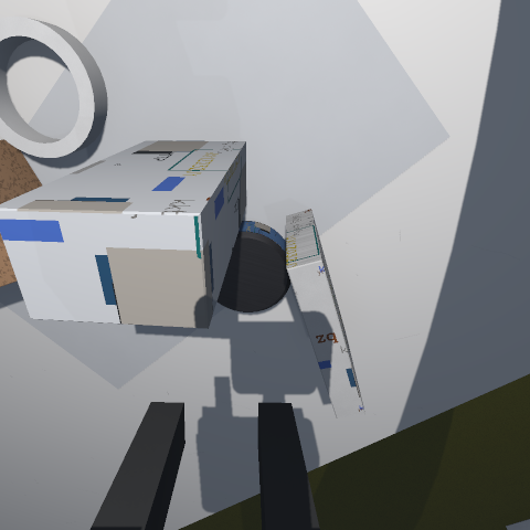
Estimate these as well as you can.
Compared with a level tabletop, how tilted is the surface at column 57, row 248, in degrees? 0°
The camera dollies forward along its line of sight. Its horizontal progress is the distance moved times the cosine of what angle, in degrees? 62°
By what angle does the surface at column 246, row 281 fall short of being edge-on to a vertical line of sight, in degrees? 90°
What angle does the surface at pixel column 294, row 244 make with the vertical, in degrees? 0°
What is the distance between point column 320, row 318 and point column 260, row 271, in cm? 9 cm
